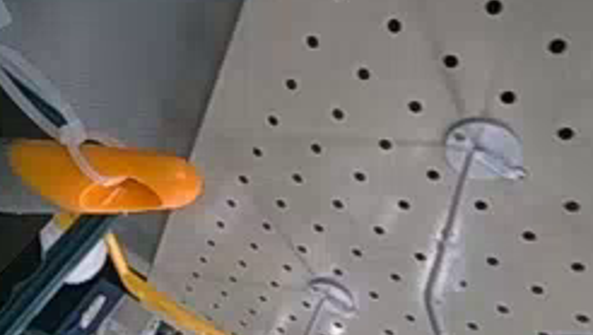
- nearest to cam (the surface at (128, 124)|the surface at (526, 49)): The surface at (526, 49)
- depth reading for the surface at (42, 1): 14.5 inches
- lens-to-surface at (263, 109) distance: 11.6 inches
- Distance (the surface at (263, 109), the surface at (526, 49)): 5.4 inches
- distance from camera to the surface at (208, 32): 12.7 inches
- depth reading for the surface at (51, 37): 15.3 inches
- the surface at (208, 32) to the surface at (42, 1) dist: 5.6 inches
